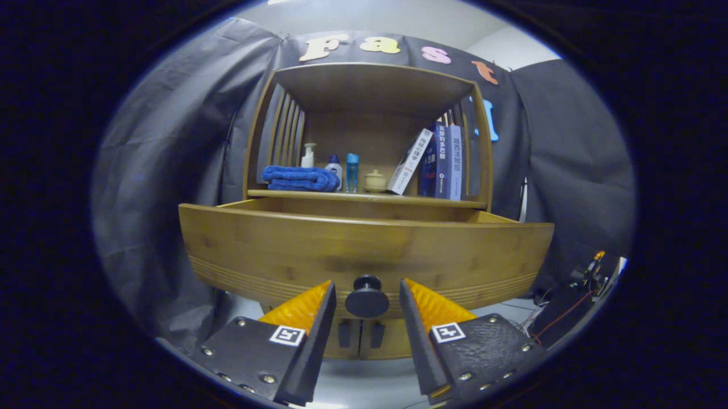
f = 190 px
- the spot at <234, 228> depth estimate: 16.3 cm
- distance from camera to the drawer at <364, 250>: 16.7 cm
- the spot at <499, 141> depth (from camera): 74.1 cm
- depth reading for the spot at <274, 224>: 16.1 cm
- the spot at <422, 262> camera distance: 17.1 cm
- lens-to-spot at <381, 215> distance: 39.5 cm
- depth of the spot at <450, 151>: 48.0 cm
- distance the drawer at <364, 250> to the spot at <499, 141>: 102.5 cm
